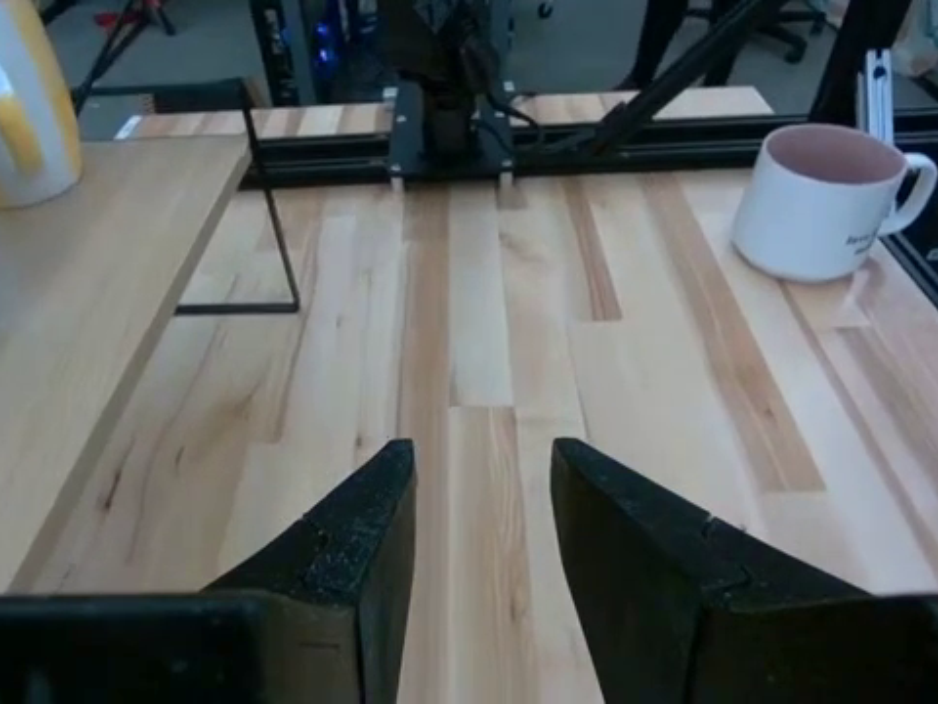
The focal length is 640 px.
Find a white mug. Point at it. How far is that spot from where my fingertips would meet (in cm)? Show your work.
Where the fingertips would meet: pixel (485, 468), depth ~ 11.0 cm
White mug: pixel (817, 212), depth ~ 45.7 cm
Ahead = object depth - fingertip depth = 45.7 - 11.0 = 34.7 cm
Right of the fingertips ~ 27.5 cm
Down from the fingertips ~ -12.5 cm
Total distance = sqrt(ahead**2 + right**2 + down**2) = sqrt(34.7**2 + 27.5**2 + (-12.5)**2) = 46.0 cm
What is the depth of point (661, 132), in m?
0.645
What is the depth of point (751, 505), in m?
0.364
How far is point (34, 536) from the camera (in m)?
0.211
